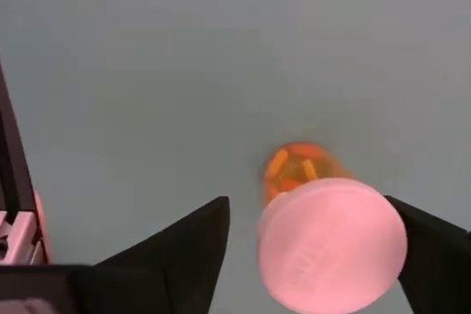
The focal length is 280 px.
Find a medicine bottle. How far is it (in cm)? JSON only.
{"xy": [331, 240], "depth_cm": 8.0}
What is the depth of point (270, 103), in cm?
13.5
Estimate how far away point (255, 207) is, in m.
0.149
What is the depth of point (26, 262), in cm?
14.3
